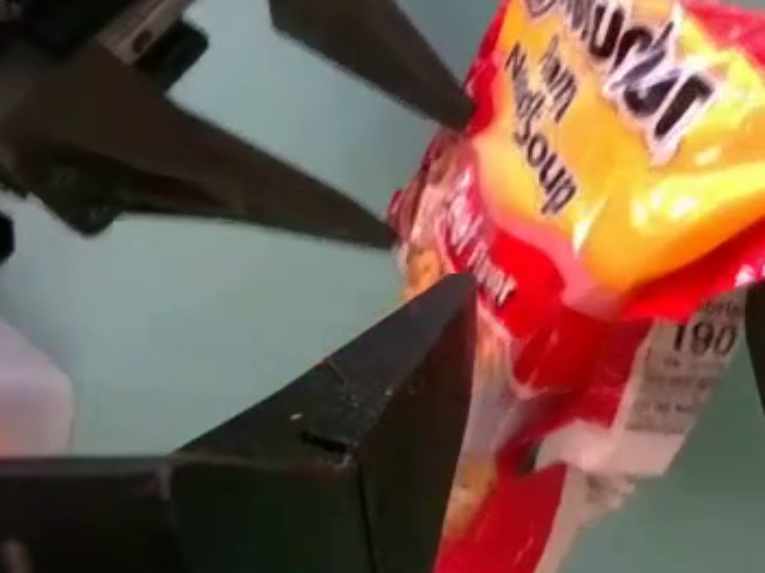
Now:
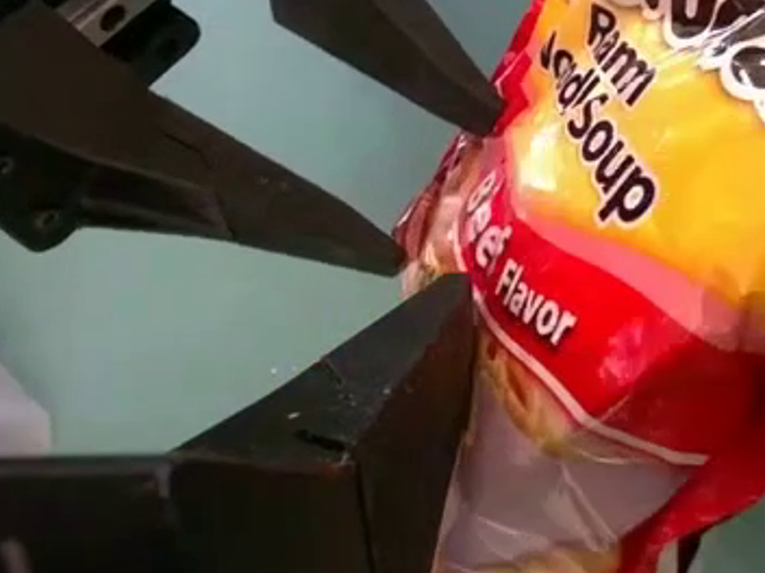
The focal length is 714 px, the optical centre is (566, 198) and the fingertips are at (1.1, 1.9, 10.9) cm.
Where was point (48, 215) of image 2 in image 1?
[99, 208]
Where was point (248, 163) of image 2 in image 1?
[265, 163]
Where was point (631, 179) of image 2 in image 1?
[562, 181]
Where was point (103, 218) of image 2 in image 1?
[139, 207]
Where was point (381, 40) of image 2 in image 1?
[368, 47]
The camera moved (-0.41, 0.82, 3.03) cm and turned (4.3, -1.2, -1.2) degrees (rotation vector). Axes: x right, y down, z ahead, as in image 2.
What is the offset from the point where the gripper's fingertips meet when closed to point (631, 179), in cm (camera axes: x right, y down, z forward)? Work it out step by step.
Same point in image 1: (562, 181)
Lens distortion: small
Corrected for the turn = (562, 181) rotated by (-4.3, 1.2, 1.2) degrees = (577, 235)
Disparity in y = 235 − 179 = 56 px
Pixels from centre = 235 − 198 = 37 px
Depth = (focal length × move down − pixels from centre × move ahead) / disparity = (714 × 0.82 − 37 × 3.03) / 56 = (585.48 − 112.11) / 56 = 473.37 / 56 = 8.5 cm
Right of the camera = (x − centre x) × depth / focal length = (631 − 566) × 8.5 / 714 = 0.8 cm
Down from the camera = (y − centre y) × depth / focal length = (179 − 198) × 8.5 / 714 = -0.2 cm
From the fingertips = (right, down, depth) − fingertips = (0.8, -0.2, 8.5) − (1.1, 1.9, 10.9) = (-0.3, -2.1, -2.4) cm
Would the fingertips close on that exact spot? no
